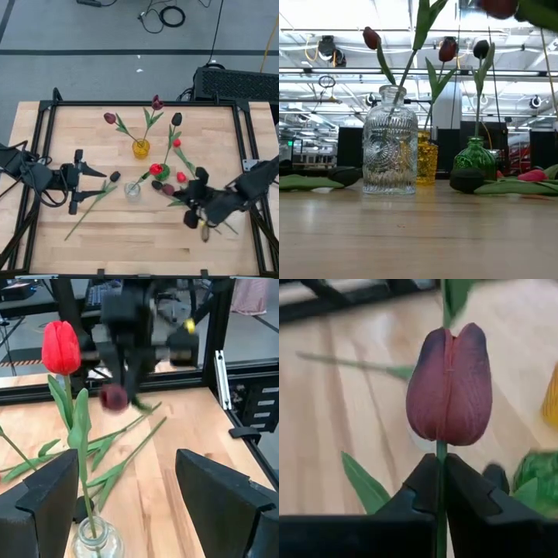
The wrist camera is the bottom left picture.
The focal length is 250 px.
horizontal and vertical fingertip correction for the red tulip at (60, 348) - Left 4.8 cm, up 4.0 cm
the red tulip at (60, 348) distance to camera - 21.8 cm
